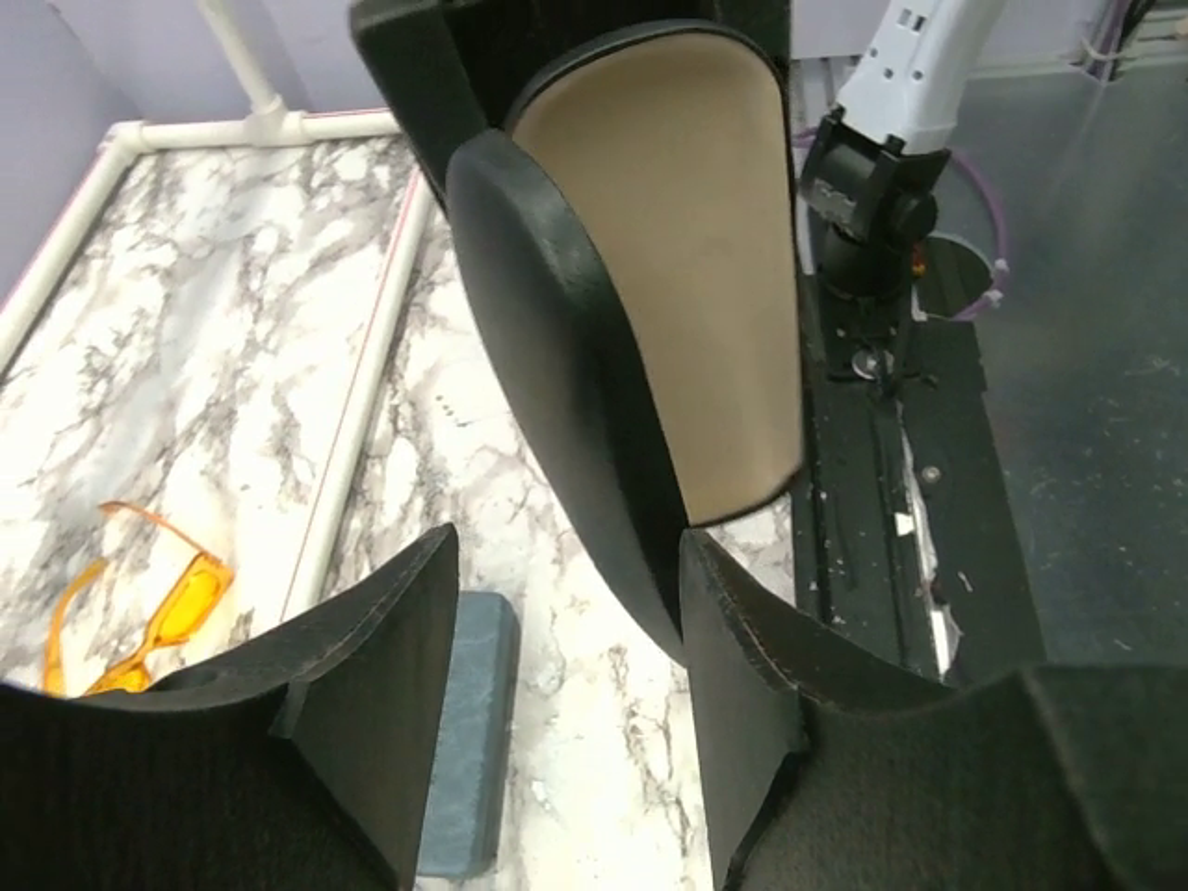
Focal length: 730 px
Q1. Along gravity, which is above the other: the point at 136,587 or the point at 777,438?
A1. point at 777,438

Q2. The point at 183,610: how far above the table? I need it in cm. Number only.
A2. 2.6

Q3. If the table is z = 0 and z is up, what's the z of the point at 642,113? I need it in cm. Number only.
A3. 37.9

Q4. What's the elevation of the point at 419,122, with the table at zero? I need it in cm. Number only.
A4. 36.1

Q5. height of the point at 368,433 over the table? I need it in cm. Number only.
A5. 0.0

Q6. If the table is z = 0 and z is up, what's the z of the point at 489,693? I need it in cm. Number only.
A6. 3.4

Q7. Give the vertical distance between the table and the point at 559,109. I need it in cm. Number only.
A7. 38.2

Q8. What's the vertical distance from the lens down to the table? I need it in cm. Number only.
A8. 46.4

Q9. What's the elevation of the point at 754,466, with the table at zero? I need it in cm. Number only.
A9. 26.9

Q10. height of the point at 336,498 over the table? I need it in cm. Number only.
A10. 2.0

